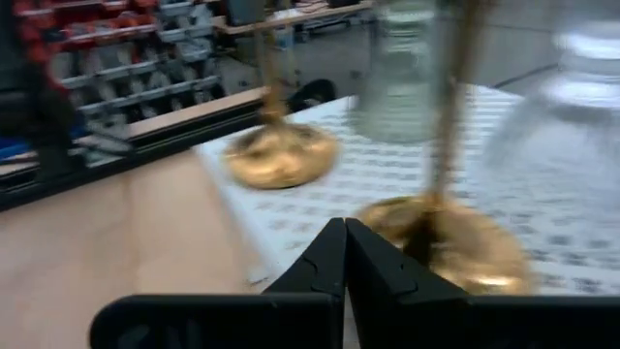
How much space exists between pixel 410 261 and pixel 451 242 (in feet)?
0.150

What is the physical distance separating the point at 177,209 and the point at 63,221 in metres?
0.141

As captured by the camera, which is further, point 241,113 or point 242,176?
point 241,113

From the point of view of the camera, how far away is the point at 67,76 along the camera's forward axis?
1.707 meters

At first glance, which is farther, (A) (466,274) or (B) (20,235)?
(B) (20,235)

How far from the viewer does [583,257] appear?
11.2 centimetres

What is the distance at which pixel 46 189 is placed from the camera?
16.52 inches

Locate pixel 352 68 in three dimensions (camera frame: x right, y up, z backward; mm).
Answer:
(449, 1185, -3440)

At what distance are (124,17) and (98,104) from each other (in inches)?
19.82

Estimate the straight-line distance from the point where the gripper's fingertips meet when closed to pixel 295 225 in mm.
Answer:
34

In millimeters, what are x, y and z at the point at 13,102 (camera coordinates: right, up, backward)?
(-341, 85, -356)

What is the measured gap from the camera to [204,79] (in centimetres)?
202.6

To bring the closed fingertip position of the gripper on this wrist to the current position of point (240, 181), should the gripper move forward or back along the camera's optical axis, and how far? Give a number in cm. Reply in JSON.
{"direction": "forward", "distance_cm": 6.0}

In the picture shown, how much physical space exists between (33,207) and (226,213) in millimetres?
268

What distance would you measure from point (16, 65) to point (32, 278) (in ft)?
0.783

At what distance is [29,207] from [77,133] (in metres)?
0.114

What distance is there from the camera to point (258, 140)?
0.597 feet

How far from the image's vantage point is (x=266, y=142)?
17.6 centimetres

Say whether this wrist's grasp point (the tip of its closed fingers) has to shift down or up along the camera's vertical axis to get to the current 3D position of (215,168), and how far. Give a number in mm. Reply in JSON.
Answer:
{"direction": "up", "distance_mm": 23}

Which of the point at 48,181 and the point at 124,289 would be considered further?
the point at 48,181

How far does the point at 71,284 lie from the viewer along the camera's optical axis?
297mm

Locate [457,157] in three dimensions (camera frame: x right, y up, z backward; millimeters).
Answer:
(80, 10, -170)

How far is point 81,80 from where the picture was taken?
1716 mm

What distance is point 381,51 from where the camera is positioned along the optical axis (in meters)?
0.193

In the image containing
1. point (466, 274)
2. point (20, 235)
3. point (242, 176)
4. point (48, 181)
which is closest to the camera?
point (466, 274)

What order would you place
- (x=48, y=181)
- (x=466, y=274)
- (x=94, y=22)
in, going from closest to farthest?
(x=466, y=274)
(x=48, y=181)
(x=94, y=22)

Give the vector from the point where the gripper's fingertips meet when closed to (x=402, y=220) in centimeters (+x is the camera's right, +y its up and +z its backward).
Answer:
(2.5, 0.1, -1.3)
